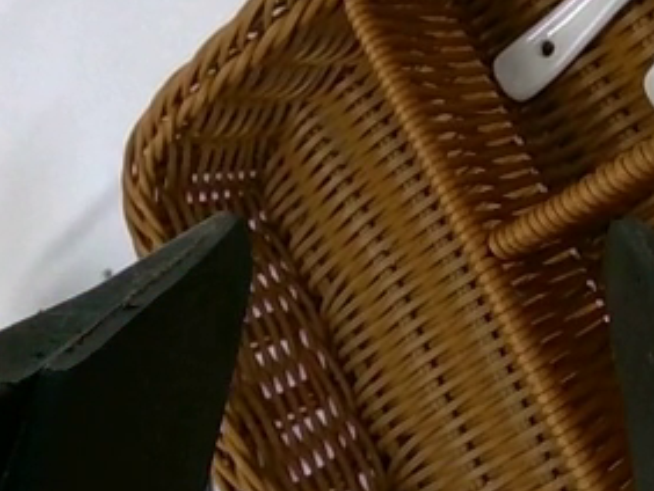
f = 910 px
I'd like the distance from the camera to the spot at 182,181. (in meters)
0.332 meters

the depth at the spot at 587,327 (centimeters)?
25.5 centimeters

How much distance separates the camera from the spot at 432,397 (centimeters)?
32.1 centimeters

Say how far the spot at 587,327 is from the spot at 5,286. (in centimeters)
35.1 centimeters

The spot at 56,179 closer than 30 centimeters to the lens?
Nope

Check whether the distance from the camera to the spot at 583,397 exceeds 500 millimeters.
Nope

